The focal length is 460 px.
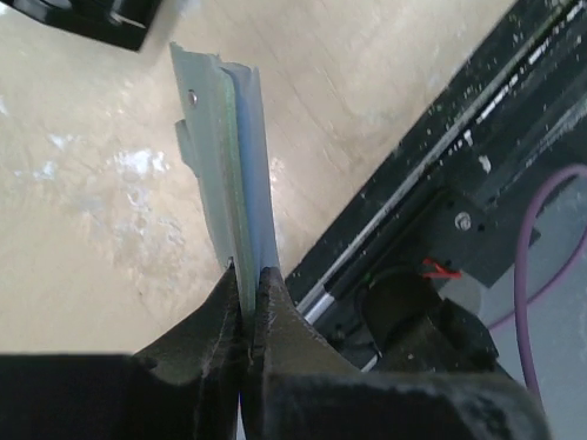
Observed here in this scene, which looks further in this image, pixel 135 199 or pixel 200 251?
pixel 200 251

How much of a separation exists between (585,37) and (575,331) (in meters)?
0.295

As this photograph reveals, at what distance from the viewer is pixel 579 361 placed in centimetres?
50.0

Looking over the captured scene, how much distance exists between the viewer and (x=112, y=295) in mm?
360

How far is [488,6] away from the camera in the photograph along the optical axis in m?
0.312

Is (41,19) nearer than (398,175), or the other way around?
(41,19)

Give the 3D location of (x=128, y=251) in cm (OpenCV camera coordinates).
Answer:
(-12.5, 2.4, 34.4)

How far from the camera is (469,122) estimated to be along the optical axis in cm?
35.1

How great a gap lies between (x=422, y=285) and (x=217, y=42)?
238mm

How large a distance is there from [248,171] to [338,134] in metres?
0.238

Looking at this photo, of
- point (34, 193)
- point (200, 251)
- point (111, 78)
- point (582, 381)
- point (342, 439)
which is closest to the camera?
point (342, 439)

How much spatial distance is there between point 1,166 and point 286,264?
0.218 metres

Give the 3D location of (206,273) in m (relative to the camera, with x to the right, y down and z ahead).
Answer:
(-0.070, 0.043, 0.367)

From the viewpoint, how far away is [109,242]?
33.8 cm

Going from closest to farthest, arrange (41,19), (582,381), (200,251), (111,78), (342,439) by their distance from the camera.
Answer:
(342,439)
(41,19)
(111,78)
(200,251)
(582,381)

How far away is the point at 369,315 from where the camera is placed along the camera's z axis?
1.229ft

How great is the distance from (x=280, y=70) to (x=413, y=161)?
12.9cm

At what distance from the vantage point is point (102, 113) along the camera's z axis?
294 mm

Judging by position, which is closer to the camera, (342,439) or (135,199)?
(342,439)

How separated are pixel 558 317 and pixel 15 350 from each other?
0.496 meters

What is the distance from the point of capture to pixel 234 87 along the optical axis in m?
0.097

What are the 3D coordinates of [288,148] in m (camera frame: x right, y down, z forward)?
(-0.004, -0.052, 0.332)

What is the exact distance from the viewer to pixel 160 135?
1.013 feet
